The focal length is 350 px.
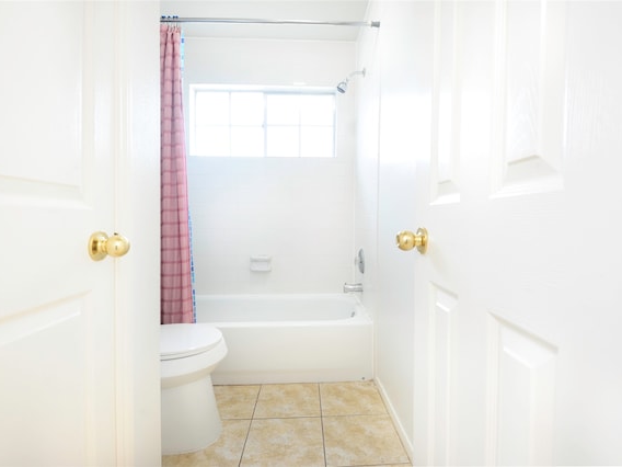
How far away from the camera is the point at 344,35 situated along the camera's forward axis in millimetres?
2730

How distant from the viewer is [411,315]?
1429 millimetres

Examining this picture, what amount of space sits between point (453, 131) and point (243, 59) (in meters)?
2.63

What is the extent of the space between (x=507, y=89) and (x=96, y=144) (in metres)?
0.75

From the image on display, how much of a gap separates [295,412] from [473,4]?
70.6 inches

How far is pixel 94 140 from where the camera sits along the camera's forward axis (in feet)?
2.38

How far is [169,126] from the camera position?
81.2 inches

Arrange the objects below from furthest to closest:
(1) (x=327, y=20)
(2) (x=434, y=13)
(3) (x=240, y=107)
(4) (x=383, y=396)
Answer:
(3) (x=240, y=107) > (1) (x=327, y=20) > (4) (x=383, y=396) > (2) (x=434, y=13)

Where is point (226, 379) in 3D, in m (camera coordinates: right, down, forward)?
(-0.50, 0.86, 2.10)

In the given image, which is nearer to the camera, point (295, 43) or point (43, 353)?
point (43, 353)

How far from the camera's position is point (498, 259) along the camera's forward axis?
1.63ft

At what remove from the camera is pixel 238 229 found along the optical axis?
292 cm

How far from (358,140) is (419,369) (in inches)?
87.4

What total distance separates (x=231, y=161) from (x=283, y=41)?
1040 millimetres

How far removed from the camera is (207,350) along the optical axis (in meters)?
1.53

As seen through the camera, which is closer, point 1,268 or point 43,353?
point 1,268

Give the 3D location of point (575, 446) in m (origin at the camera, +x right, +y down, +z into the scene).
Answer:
(0.28, 0.22, 0.36)

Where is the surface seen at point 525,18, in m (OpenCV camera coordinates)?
(0.28, -0.28, 0.45)

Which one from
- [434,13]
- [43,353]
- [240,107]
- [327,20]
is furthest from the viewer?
[240,107]

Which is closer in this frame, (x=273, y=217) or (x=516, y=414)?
(x=516, y=414)

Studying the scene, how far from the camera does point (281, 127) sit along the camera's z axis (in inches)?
120

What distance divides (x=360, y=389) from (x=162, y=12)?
2825mm

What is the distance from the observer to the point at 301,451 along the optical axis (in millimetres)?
1481
